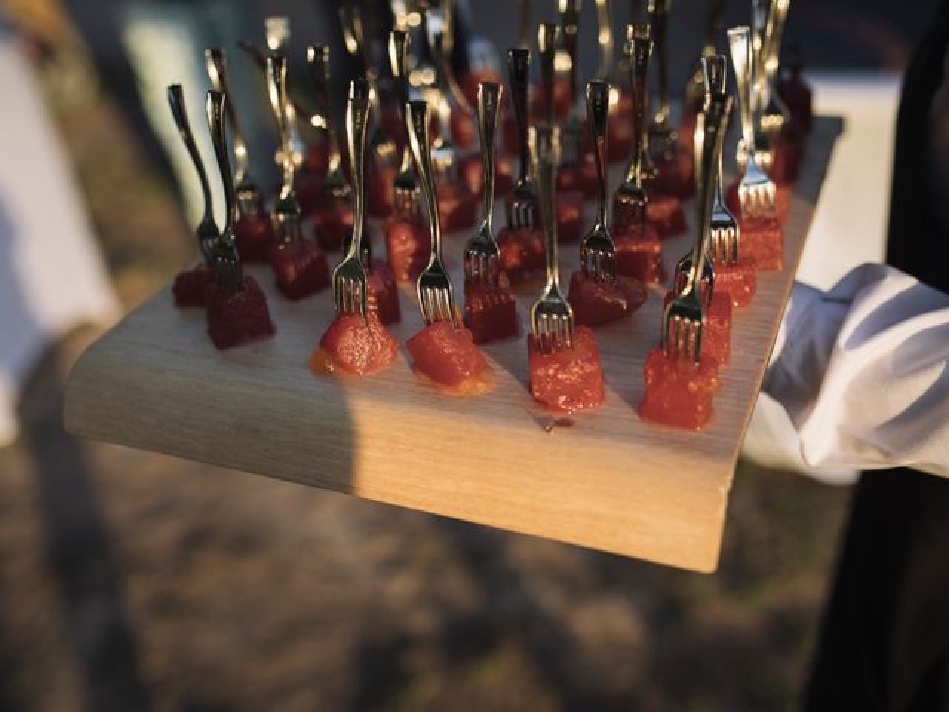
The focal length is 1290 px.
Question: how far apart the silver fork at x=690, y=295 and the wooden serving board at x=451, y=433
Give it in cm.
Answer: 9.2cm

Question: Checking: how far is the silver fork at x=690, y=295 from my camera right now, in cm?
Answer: 42.7cm

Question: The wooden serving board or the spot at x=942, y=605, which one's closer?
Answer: the wooden serving board

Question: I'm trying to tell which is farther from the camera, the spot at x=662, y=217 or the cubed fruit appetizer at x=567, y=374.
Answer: the spot at x=662, y=217

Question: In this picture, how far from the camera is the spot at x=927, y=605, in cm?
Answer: 54.3cm

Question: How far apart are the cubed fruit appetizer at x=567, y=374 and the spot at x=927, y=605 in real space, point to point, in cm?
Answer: 21.7cm

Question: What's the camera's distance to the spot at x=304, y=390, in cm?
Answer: 46.1cm

